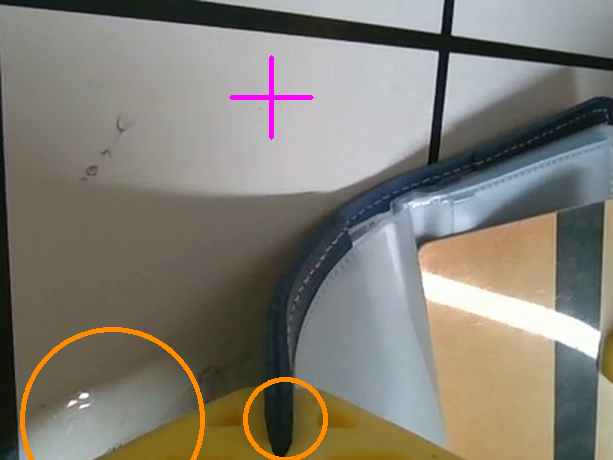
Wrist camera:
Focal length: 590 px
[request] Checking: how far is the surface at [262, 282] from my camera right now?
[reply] 4.6 inches
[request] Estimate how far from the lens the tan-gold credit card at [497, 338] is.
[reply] 5.9 inches
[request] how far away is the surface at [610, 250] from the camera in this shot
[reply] 5.9 inches
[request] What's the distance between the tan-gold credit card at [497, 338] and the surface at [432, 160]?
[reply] 1.9 inches
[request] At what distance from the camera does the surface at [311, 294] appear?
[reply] 4.7 inches
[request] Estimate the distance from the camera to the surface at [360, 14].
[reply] 4.7 inches
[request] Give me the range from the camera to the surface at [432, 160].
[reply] 5.7 inches
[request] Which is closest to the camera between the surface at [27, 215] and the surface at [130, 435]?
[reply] the surface at [27, 215]
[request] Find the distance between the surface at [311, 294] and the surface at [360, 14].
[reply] 2.3 inches
